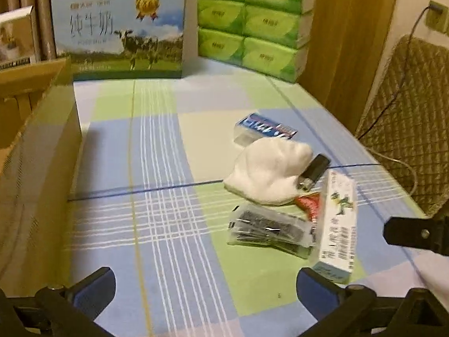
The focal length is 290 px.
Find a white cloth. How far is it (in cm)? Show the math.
Pixel: (267, 170)
Opposite edges: (237, 157), (297, 178)
Apparent size = sqrt((297 - 237)^2 + (178 - 157)^2) = 64 px
Real size ≈ 7.6 cm
Distance = focal length * real size / apparent size = 290 * 7.6 / 64 = 34.4 cm
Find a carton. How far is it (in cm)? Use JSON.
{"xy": [3, 41], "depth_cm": 39.5}
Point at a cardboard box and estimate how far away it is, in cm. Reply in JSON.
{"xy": [112, 30], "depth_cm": 49.0}
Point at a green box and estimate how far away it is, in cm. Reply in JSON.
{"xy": [215, 14], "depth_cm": 59.3}
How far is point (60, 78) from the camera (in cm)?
28.3
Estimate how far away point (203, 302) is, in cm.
24.7
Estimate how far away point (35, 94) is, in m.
0.336
